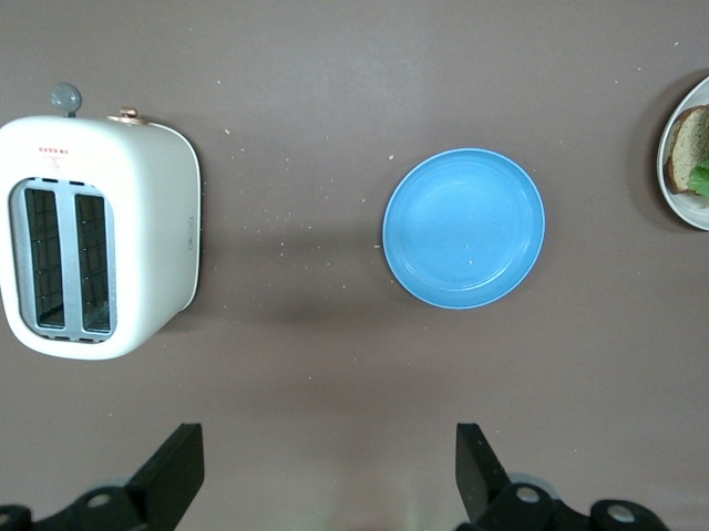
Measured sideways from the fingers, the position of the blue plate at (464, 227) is fourteen centimetres right.
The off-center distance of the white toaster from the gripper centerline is twenty-four centimetres left.
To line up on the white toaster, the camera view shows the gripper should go up.
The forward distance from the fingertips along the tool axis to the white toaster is twenty-five centimetres.
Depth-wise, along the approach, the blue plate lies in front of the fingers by thirty-eight centimetres.
